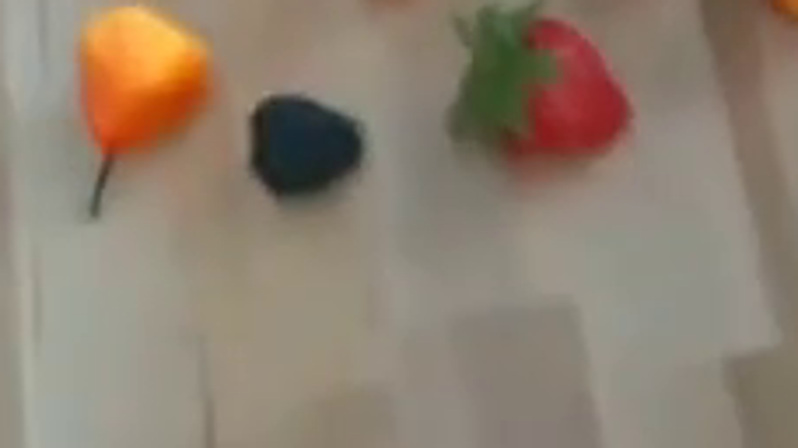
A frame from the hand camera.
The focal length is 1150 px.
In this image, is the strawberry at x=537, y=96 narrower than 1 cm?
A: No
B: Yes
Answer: A
